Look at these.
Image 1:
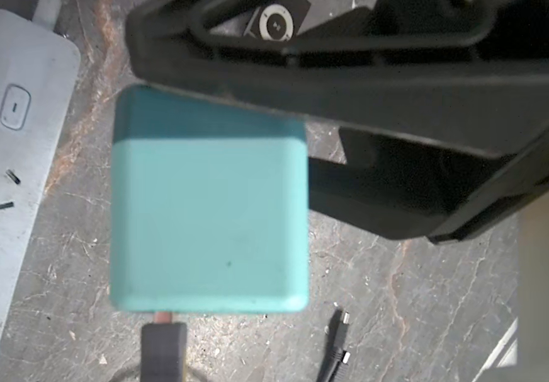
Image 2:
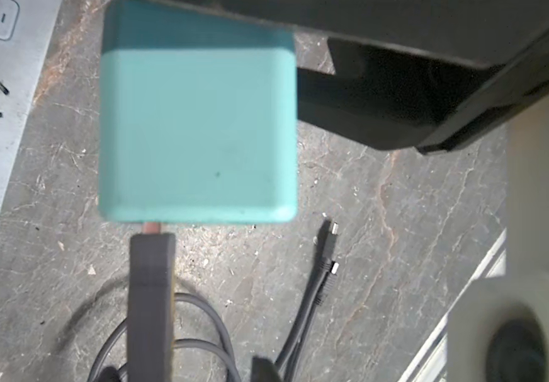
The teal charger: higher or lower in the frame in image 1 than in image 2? lower
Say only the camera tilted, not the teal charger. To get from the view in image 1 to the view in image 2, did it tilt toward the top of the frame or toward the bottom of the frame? toward the bottom of the frame
